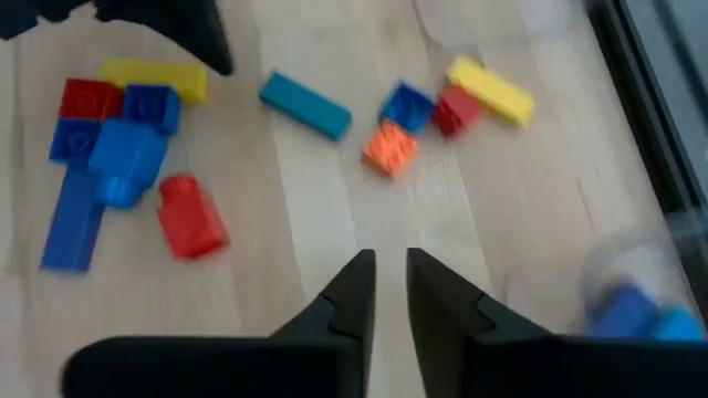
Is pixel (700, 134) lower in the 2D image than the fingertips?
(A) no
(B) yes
(A) no
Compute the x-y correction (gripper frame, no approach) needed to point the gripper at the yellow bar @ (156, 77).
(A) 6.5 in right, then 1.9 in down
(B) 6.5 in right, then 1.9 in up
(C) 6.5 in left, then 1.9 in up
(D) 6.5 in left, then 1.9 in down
(C) 6.5 in left, then 1.9 in up
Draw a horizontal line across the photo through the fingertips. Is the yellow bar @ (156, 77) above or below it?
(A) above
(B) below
(A) above
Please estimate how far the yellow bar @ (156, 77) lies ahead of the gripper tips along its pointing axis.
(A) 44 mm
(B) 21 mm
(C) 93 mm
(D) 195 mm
(D) 195 mm
